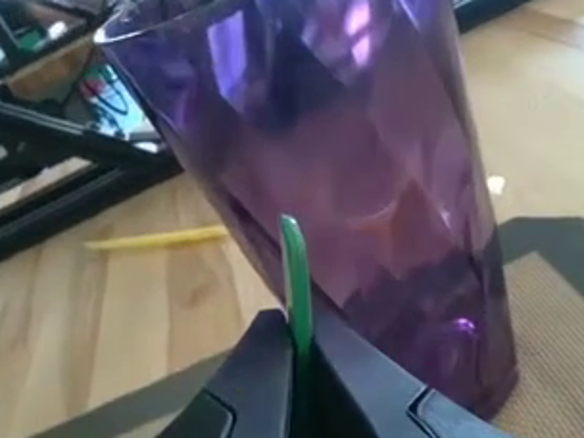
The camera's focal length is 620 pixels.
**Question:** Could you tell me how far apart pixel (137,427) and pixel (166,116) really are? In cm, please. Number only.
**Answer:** 17.5

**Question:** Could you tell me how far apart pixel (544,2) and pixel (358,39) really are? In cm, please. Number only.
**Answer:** 39.8

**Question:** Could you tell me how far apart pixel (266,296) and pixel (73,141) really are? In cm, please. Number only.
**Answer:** 24.6

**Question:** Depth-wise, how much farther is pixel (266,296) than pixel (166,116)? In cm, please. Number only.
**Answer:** 16.7

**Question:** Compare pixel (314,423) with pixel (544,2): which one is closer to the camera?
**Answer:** pixel (314,423)

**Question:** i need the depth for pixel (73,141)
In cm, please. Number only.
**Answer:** 47.7

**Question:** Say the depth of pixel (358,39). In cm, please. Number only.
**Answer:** 13.4

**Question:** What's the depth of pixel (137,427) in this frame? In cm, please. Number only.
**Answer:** 27.2

